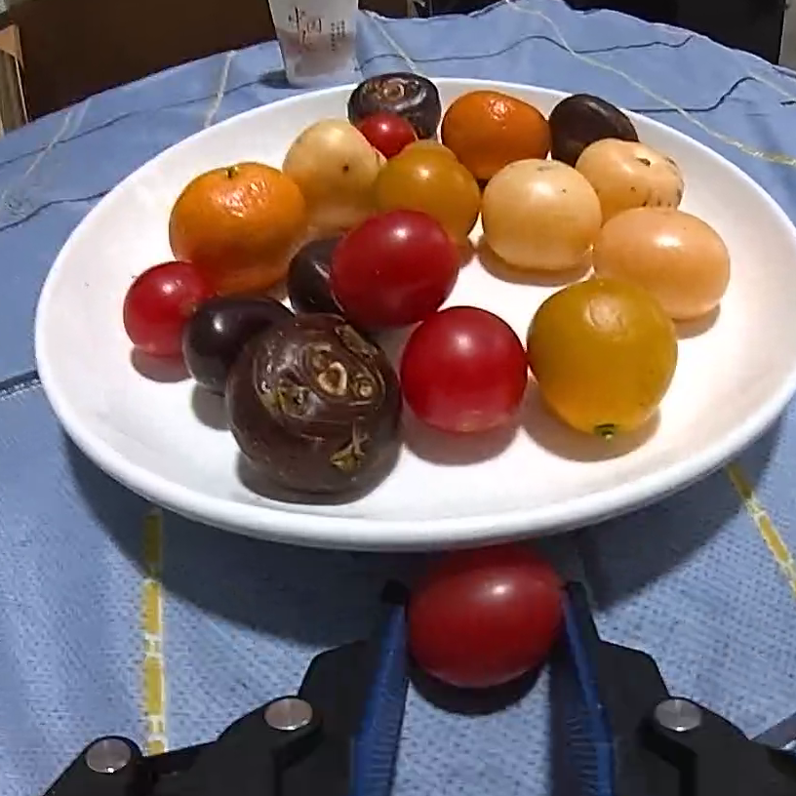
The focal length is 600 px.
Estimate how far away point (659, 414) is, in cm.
15.5
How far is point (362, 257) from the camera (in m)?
0.13
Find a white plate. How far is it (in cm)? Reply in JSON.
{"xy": [177, 474], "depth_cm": 11.5}
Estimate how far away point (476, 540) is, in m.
0.10
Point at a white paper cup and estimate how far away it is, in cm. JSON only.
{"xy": [318, 7], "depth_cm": 32.1}
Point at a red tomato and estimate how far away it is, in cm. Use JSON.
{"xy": [486, 615], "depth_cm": 10.6}
